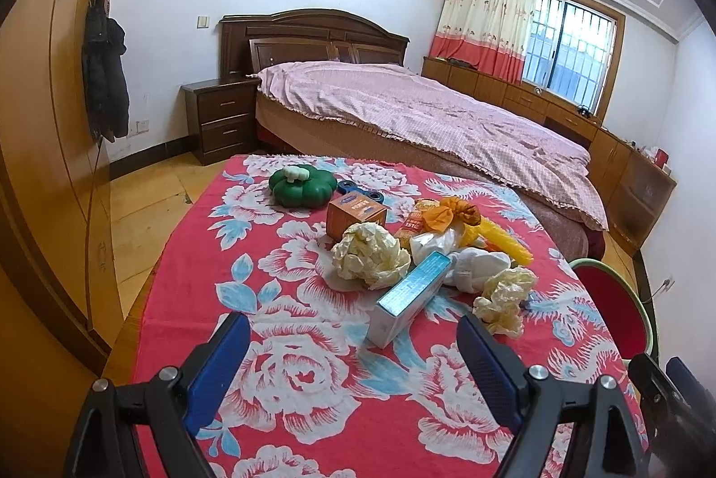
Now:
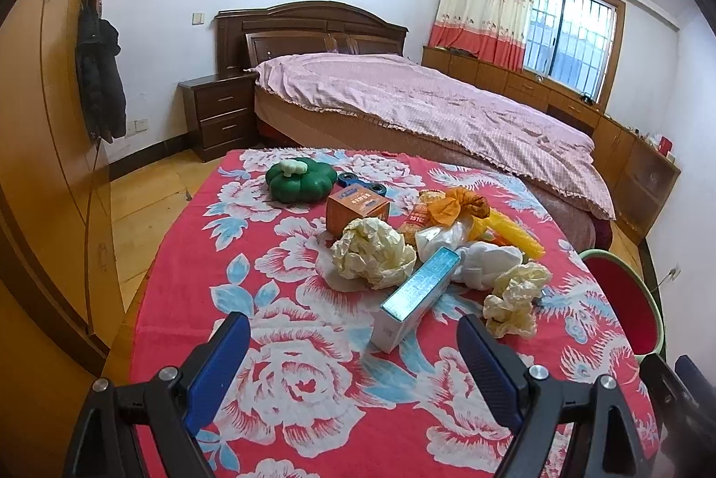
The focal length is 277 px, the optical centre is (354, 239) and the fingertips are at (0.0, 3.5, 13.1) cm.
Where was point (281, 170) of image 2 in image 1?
[285, 176]
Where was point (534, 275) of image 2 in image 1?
[521, 278]
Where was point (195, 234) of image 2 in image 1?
[200, 234]
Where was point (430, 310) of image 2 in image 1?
[423, 310]
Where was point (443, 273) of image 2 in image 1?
[435, 275]
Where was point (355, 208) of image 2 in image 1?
[354, 213]
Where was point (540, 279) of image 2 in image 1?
[527, 282]
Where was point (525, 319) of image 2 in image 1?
[512, 320]
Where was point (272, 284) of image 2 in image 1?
[274, 283]
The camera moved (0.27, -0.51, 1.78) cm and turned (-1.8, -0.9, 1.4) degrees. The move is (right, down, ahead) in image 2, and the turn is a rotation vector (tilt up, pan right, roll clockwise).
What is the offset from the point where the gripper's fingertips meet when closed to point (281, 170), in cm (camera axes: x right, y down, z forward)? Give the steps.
Same point in image 1: (285, 176)
Lens distortion: small
Corrected for the turn = (285, 176) rotated by (1.8, 0.9, -1.4) degrees = (287, 169)
Parallax in x = 287 − 281 = 6 px, too small to triangulate
Estimated depth ≈ 32.9 cm
Right of the camera ≈ -9.1 cm
Down from the camera ≈ -8.5 cm
From the fingertips = (right, down, depth) − fingertips = (-9.1, -8.5, 32.9) − (0.0, 3.5, 13.1) = (-9.1, -12.0, 19.8) cm
Would closing now pinch that exact spot? no
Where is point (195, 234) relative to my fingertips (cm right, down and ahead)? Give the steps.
Same point in image 1: (200, 234)
Lens distortion: too large to triangulate
Estimated depth ≈ 28.0 cm
Right of the camera ≈ -18.3 cm
Down from the camera ≈ -0.5 cm
From the fingertips = (right, down, depth) − fingertips = (-18.3, -0.5, 28.0) − (0.0, 3.5, 13.1) = (-18.3, -4.0, 14.9) cm
Would closing now pinch that exact spot? no
